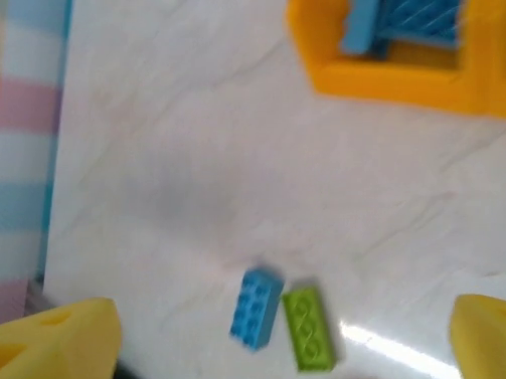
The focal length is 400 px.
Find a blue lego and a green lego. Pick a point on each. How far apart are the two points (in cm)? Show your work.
Blue lego: at (263, 287), depth ~ 33.4 cm
Green lego: at (314, 350), depth ~ 31.3 cm
Offset across the image ~ 6.1 cm
Depth offset = 33.4 - 31.3 = 2.1 cm
Distance = sqrt(offset across the image**2 + depth offset**2) = sqrt(6.1**2 + 2.1**2) = 6.5 cm
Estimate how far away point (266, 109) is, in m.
0.369
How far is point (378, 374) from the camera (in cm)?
28.8
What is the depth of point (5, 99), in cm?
64.2
